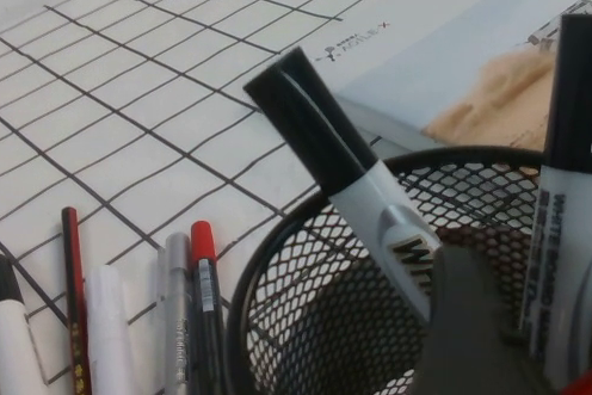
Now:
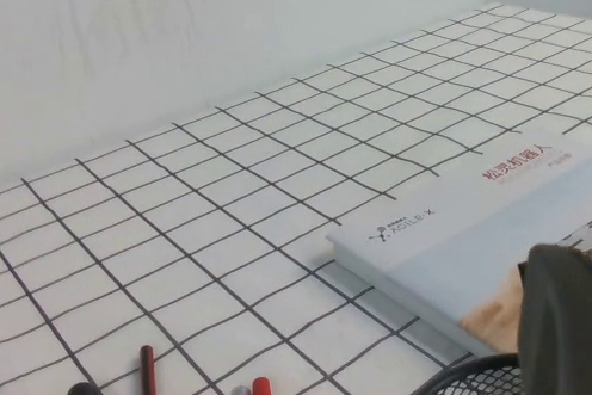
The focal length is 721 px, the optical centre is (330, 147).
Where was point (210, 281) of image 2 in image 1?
[141, 133]
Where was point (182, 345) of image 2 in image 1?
[110, 202]
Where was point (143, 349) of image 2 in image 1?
[65, 211]
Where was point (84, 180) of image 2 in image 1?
out of view
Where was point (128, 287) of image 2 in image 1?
[48, 151]
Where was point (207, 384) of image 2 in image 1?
[140, 238]
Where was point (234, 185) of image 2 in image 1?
[166, 34]
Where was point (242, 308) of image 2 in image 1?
[179, 156]
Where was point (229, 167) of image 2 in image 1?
[160, 17]
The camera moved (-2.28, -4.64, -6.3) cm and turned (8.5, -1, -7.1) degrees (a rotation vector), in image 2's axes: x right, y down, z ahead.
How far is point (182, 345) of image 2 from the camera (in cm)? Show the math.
In image 1: (110, 202)
Lens distortion: small
With the camera's turn undone = (110, 202) rotated by (-8.5, 1, 7.1) degrees = (108, 283)
Parallax in x = 108 - 182 = -74 px
Pixels from centre = 108 - 330 = -222 px
Depth = (focal length * move right - pixels from centre * move ahead) / parallax = (721 * (-2.28) - (-222) * (-6.3)) / (-74) = (-1643.88 - 1398.6) / (-74) = -3042.48 / (-74) = 41.1 cm
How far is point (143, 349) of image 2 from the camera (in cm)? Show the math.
In image 1: (65, 211)
Lens distortion: small
With the camera's turn undone = (65, 211) rotated by (-8.5, 1, 7.1) degrees = (61, 287)
Parallax in x = 61 - 143 = -82 px
Pixels from centre = 61 - 330 = -269 px
Depth = (focal length * move right - pixels from centre * move ahead) / parallax = (721 * (-2.28) - (-269) * (-6.3)) / (-82) = (-1643.88 - 1694.7) / (-82) = -3338.58 / (-82) = 40.7 cm
